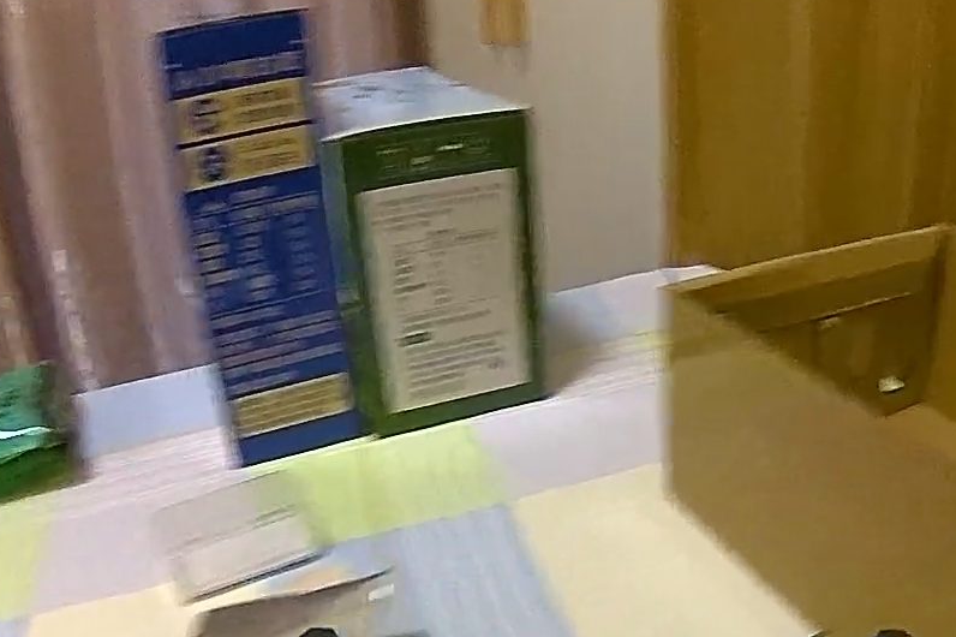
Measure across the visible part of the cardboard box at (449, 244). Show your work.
Real span ≈ 12.4 cm
Edge pixels: (337, 258), (534, 235)
Span in the image = √((534 - 337)² + (258 - 235)²) = 198 px
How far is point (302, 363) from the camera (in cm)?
53.9
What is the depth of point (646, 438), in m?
0.574
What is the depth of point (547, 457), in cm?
55.7
